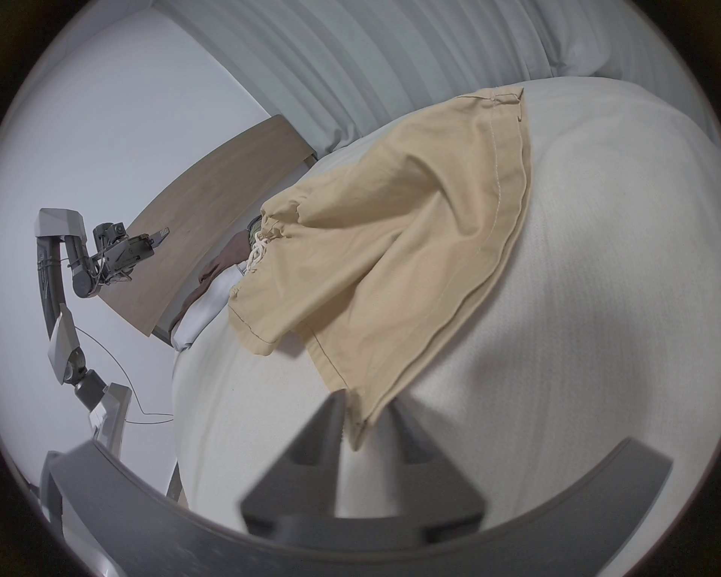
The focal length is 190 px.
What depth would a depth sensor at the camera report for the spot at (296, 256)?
about 244 mm
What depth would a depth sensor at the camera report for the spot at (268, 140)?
about 984 mm
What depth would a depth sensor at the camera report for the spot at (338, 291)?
about 134 mm
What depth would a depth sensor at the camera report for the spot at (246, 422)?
about 126 mm
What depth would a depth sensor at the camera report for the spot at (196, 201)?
about 748 mm
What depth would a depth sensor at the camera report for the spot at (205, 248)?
about 795 mm
